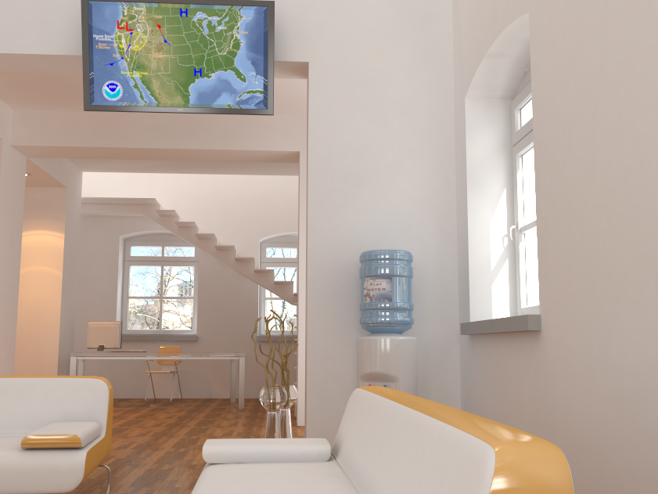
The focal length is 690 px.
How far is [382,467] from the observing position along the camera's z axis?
2034mm

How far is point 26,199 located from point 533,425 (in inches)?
316

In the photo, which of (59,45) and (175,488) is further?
(59,45)

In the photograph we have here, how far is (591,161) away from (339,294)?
8.08 feet

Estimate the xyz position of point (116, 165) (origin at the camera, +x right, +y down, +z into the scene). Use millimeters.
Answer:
(-3045, -1163, 9916)

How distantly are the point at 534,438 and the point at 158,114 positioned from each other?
6985mm

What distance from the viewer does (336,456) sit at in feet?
9.51

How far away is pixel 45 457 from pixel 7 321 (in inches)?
191

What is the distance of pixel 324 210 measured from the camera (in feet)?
17.0

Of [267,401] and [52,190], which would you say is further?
[52,190]

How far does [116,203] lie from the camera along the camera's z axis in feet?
35.2

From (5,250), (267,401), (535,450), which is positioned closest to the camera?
(535,450)

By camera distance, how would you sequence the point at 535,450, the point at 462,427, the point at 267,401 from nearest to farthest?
1. the point at 535,450
2. the point at 462,427
3. the point at 267,401

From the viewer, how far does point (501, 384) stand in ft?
13.5

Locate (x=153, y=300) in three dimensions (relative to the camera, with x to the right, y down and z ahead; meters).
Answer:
(-3.38, 1.03, 13.35)

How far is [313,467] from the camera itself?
2.68 metres

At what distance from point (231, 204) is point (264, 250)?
0.97 meters

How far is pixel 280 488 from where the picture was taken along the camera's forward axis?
227 cm

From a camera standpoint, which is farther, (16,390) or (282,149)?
(282,149)

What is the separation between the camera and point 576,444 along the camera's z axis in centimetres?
307

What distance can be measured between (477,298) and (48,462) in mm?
2944

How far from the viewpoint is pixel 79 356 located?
9.25 m

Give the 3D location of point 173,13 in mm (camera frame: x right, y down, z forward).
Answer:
(-1131, -1692, 5054)
